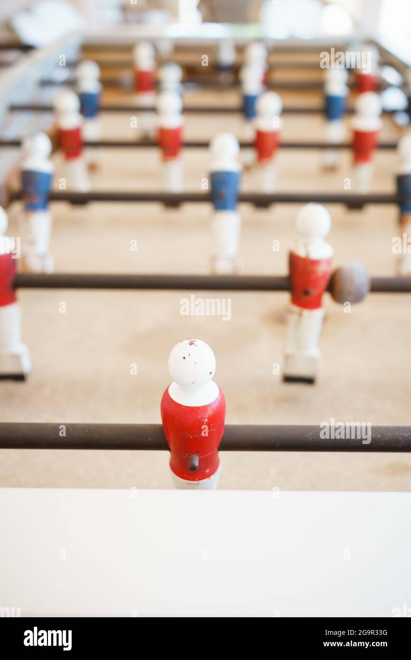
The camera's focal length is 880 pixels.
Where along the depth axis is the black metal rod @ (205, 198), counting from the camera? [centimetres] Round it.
Somewhere near 78 centimetres.
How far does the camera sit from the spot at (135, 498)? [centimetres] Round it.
Somewhere near 50 centimetres.
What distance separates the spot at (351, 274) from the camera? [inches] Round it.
I'd estimate 25 inches.
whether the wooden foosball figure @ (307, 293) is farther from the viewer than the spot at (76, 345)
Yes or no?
No
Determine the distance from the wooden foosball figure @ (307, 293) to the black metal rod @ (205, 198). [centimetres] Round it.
17 centimetres or so.
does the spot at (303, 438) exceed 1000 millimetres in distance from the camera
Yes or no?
No
